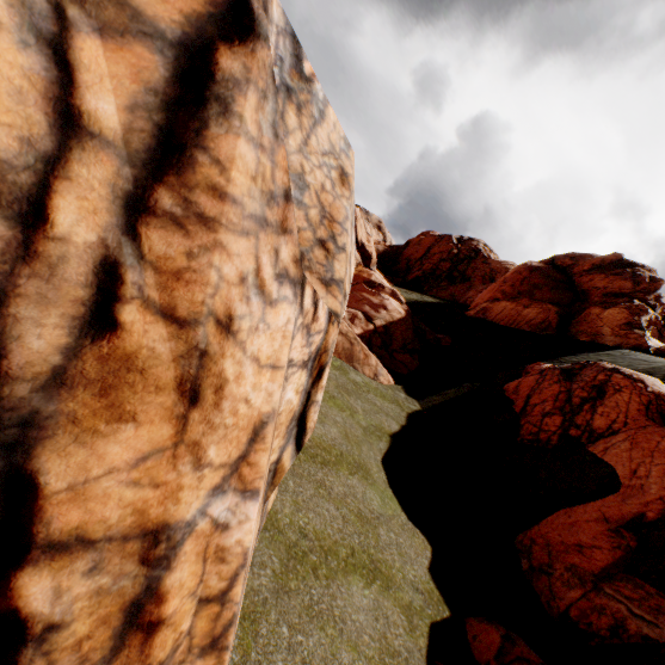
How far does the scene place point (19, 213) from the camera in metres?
2.40

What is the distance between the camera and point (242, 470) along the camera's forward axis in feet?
14.6

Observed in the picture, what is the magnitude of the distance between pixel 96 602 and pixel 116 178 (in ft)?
11.6

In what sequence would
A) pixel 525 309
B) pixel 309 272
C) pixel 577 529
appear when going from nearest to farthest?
pixel 309 272 → pixel 577 529 → pixel 525 309

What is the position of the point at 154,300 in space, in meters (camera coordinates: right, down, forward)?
(-1.52, -0.27, 3.21)

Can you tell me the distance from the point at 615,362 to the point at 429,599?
57.3ft

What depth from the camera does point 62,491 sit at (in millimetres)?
2844

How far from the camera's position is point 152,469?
3349 millimetres

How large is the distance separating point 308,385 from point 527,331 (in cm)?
2718

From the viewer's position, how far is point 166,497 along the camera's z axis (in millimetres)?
3492

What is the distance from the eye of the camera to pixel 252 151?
373cm

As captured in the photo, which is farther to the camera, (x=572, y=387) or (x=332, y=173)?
(x=572, y=387)

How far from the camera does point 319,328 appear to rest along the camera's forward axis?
19.2ft

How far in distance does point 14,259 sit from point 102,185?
0.82 meters

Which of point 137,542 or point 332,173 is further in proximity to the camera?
point 332,173

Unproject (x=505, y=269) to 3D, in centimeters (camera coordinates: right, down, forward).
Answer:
(2046, -750, 4639)

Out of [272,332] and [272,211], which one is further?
[272,332]

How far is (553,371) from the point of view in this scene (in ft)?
54.6

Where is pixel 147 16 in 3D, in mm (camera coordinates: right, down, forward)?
(-1456, -2473, 2991)

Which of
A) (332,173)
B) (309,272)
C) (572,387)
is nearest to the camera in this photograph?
(309,272)

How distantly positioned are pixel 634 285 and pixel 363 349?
828 inches

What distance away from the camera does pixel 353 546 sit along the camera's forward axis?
818 cm

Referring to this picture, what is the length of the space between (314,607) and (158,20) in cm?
794
